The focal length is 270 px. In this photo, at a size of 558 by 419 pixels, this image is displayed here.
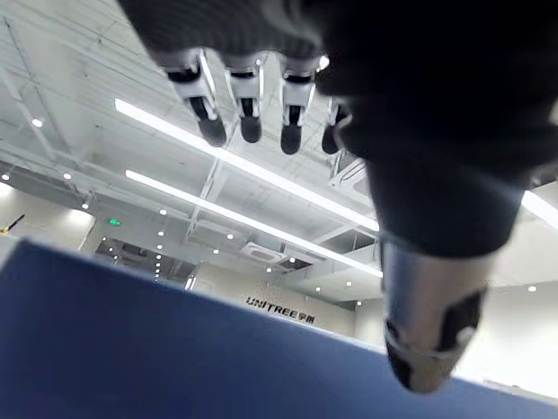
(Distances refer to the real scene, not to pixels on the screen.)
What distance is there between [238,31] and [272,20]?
11mm

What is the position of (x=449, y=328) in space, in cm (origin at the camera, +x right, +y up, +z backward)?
(4.4, -3.1, -6.8)

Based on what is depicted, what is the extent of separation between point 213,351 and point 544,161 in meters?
0.092

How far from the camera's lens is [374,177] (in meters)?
0.061

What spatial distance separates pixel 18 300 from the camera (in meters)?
0.070

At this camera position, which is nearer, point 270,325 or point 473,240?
point 473,240

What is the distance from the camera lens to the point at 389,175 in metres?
0.057

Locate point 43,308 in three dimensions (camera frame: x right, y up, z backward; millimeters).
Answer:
(-60, -25, -71)

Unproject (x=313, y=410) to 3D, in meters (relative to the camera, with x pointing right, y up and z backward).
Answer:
(0.010, -0.061, -0.081)

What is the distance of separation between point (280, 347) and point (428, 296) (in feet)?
0.158

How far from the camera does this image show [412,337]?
73 mm

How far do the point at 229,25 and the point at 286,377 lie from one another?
0.329ft

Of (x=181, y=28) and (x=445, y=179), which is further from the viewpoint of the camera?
(x=181, y=28)

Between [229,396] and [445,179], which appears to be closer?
[445,179]

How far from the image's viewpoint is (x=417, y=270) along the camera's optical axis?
6.3 cm

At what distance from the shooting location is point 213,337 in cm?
8.1

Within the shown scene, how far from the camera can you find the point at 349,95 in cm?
5.4

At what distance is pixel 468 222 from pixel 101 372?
0.248ft

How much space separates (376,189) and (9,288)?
95 mm

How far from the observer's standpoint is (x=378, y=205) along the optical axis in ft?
0.219

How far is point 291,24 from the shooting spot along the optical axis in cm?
6.4
